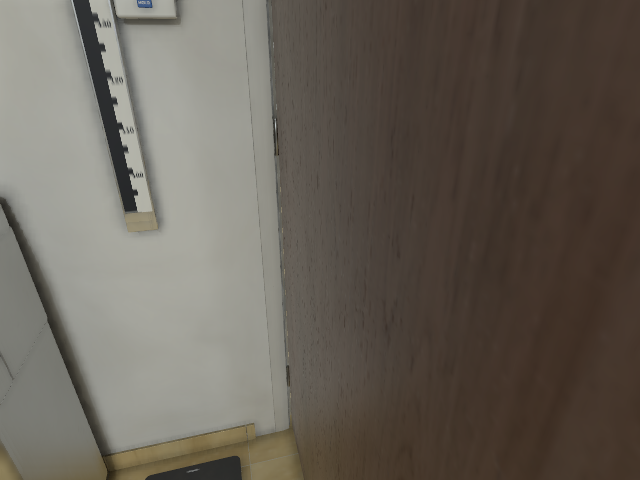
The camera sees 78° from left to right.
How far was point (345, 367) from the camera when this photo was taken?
57.6cm

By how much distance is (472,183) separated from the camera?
23.2 centimetres

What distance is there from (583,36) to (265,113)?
831 millimetres

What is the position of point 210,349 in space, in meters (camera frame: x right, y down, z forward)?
(-0.329, 0.329, 1.186)

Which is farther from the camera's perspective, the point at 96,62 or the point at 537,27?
the point at 96,62

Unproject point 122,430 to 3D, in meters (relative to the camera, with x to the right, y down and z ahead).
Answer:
(-0.621, 0.599, 1.241)

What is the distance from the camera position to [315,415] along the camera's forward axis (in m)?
0.893

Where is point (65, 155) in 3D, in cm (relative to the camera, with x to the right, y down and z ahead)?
(-55.2, -18.3, 85.6)

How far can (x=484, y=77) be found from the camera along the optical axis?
0.694 ft

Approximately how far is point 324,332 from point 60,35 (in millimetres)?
757

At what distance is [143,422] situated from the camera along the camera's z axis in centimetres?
124.8

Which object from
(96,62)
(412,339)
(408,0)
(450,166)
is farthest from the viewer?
(96,62)

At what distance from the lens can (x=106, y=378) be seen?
1.139 metres

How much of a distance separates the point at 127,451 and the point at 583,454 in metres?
1.451

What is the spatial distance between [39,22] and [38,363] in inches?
28.77

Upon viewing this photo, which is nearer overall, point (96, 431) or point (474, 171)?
point (474, 171)

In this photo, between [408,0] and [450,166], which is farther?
[408,0]

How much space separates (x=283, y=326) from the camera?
1.222 metres

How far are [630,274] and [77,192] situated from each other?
3.311ft

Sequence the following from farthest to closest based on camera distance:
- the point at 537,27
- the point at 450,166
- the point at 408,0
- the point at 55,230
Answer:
the point at 55,230, the point at 408,0, the point at 450,166, the point at 537,27

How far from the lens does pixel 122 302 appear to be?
3.428 feet

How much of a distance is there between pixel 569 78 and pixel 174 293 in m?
1.058

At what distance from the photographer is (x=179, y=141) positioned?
90.1 cm
